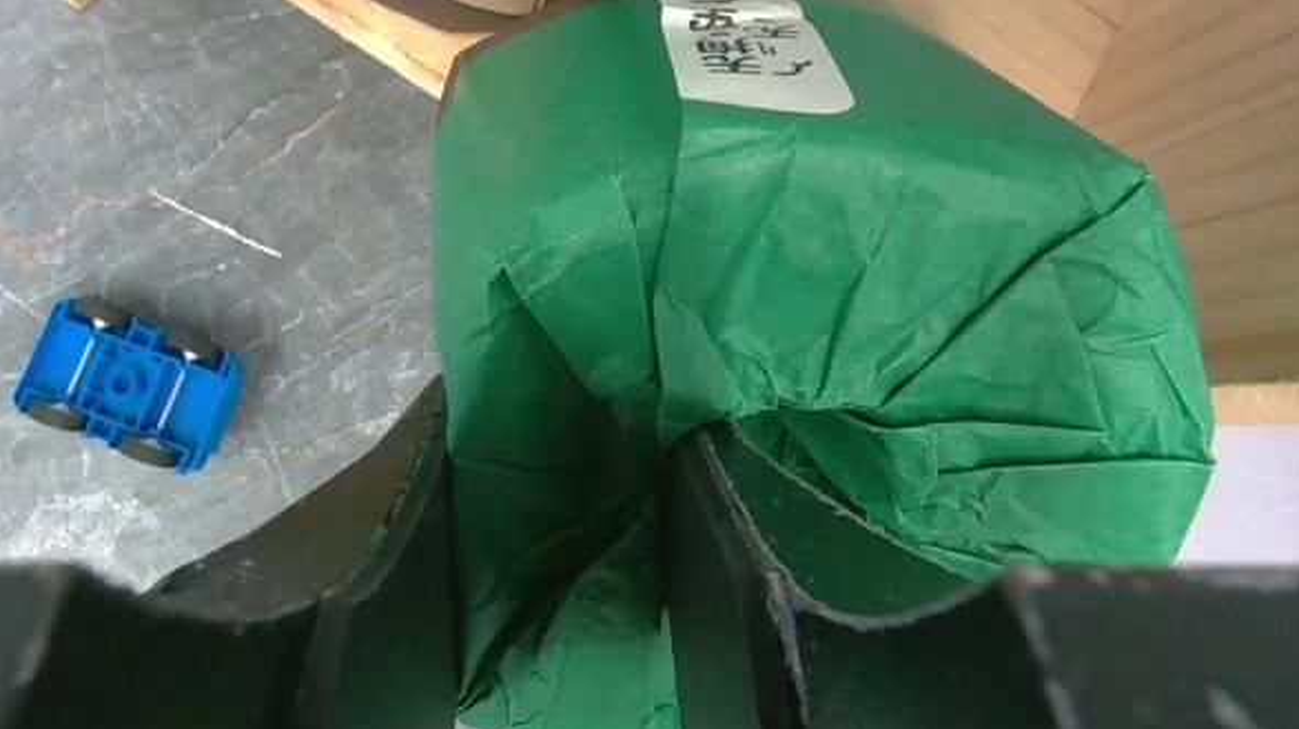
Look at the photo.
Prompt: To reach the blue toy car starting at the green roll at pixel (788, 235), which would be the wrong way to move in the image, right or left?
Response: right

Prompt: If pixel rows were numbered from the bottom of the photo upward, which of the green roll or the blue toy car would sit on a lower-numbered row?
Response: the blue toy car

Prompt: With fake shallow focus locked on the nearest part of the scene, which of the green roll or the blue toy car would look crisper?
Response: the green roll

Prompt: If the green roll tows the blue toy car behind it, which way is the pair heading in the image, right or left?
Response: right

Prompt: If you ran a tape measure from the lens to each object, which of the green roll or the blue toy car would give the smaller reading?
Response: the green roll

Prompt: Compared with the green roll, does the blue toy car have more room between it and the photo's top edge?
Response: yes

